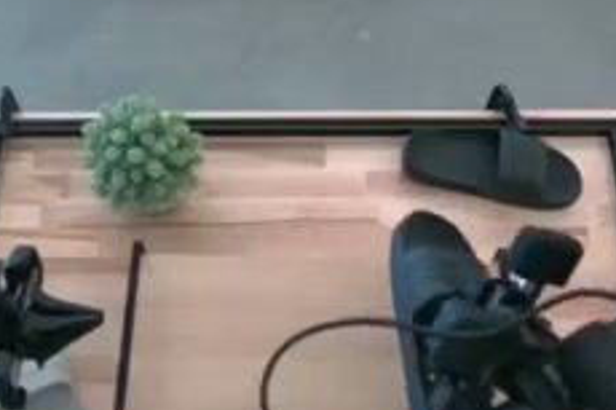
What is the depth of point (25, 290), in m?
0.910
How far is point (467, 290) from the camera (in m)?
0.738
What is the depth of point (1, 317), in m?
0.850
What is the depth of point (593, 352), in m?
0.565
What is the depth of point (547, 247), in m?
0.666
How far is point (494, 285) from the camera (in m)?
0.703
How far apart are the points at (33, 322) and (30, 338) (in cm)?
1.7
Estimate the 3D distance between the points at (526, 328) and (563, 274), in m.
0.056
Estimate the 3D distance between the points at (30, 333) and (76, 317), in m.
0.051
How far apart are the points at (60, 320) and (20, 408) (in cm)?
9.6
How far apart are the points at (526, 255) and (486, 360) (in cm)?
8.8
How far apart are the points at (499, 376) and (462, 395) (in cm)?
6.0
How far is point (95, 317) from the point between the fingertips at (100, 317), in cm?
0.9
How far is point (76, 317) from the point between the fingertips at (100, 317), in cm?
2.5
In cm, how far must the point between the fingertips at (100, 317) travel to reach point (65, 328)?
3.7
